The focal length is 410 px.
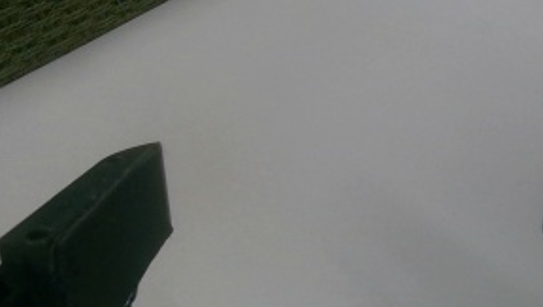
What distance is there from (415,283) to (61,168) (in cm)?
25.7

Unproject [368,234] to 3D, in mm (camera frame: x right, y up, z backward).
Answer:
(51, -42, -212)

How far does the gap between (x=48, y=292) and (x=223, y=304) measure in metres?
0.158

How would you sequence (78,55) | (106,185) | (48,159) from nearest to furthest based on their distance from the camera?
1. (106,185)
2. (48,159)
3. (78,55)

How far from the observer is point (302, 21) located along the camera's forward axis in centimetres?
36.3

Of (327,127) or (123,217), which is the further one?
(327,127)

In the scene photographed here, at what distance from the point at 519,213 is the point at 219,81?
23.3 cm

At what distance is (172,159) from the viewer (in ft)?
0.945

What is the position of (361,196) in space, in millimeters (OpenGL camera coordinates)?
(51, -24, -227)

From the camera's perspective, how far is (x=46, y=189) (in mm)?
302

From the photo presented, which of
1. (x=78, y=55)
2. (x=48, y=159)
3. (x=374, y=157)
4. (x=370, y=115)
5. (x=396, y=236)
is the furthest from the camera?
(x=78, y=55)

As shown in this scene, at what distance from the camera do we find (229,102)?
313 mm

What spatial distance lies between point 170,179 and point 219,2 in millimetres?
233

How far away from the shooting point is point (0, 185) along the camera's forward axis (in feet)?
1.043

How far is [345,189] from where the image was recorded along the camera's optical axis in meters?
0.233

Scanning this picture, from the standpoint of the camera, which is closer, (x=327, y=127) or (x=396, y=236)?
(x=396, y=236)

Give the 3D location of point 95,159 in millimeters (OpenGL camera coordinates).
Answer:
(-126, -4, -309)

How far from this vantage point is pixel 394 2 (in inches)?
13.66

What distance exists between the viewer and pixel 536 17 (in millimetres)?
285

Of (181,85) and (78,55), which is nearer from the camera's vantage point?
(181,85)

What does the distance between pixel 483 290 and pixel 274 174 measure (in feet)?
0.428

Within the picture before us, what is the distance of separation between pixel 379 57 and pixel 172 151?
167 mm

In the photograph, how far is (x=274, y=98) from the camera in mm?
302
